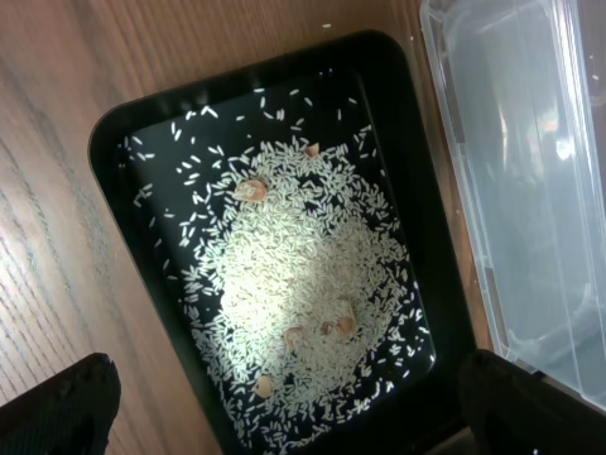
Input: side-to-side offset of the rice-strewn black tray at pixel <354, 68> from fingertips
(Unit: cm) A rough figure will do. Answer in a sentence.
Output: Measured sideways from the fingers, the position of the rice-strewn black tray at pixel <354, 68> is 5 centimetres right.
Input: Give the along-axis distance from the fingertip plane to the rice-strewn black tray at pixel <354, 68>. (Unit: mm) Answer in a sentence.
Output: Only counting the approach direction, the rice-strewn black tray at pixel <354, 68> is forward of the fingertip plane by 224 millimetres.
